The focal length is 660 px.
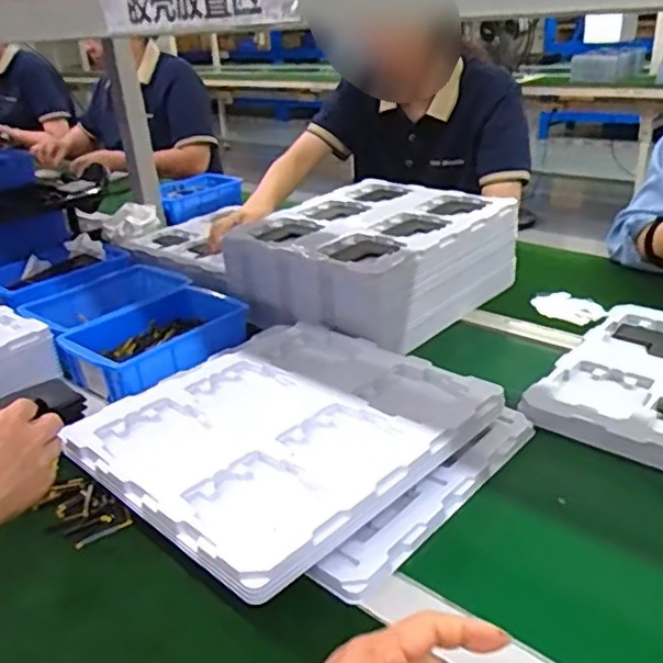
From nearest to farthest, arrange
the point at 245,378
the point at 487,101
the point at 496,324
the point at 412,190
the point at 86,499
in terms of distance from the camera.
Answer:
1. the point at 86,499
2. the point at 245,378
3. the point at 496,324
4. the point at 412,190
5. the point at 487,101

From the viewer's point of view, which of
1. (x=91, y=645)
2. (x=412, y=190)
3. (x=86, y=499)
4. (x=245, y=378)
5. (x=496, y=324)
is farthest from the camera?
(x=412, y=190)

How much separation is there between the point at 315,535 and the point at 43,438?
239mm

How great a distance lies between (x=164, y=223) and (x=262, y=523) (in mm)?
861

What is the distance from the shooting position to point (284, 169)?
3.961ft

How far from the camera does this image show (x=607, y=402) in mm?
675

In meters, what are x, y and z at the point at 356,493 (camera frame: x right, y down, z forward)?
(0.019, 0.124, 0.507)

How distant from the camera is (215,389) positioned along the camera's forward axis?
677 millimetres

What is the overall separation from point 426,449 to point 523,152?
0.787 meters

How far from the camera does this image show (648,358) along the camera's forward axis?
0.732m

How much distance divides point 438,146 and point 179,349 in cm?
73.8

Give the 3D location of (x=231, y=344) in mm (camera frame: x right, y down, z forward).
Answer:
(-122, 15, 810)

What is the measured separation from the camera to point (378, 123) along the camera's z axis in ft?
4.113

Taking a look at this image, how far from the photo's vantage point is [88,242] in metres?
1.033

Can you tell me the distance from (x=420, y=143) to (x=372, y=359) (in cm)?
69.5

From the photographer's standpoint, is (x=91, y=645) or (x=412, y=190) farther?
(x=412, y=190)

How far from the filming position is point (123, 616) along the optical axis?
46.8cm

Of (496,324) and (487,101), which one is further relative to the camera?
(487,101)

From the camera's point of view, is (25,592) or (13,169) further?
(13,169)

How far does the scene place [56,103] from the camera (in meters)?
2.038

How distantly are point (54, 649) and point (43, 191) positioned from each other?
814 mm

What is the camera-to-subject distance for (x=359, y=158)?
1298 millimetres

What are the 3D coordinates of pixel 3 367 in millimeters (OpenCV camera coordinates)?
(-349, 38, 710)
